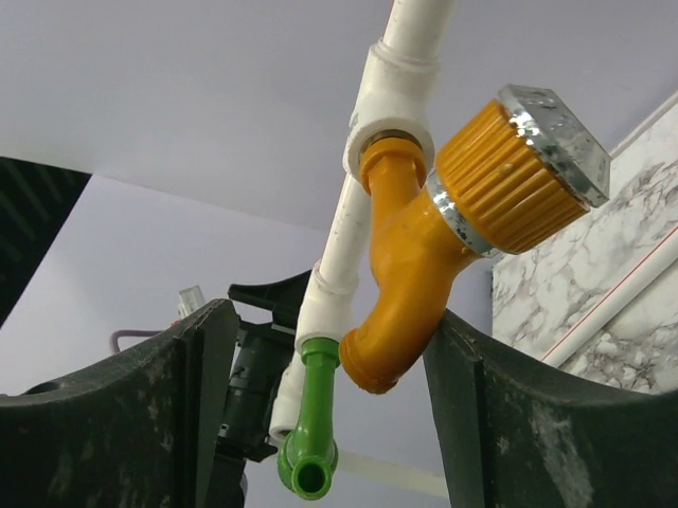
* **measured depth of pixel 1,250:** 240.2 cm
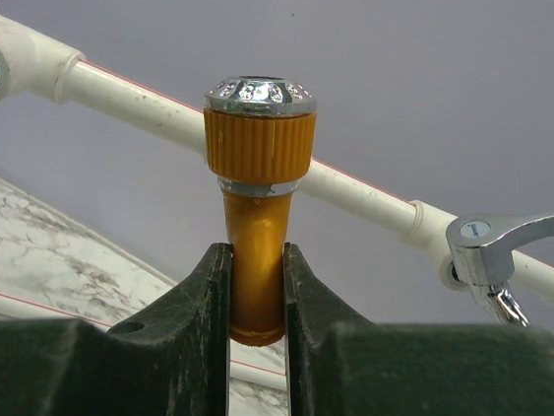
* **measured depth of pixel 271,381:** 59.4 cm
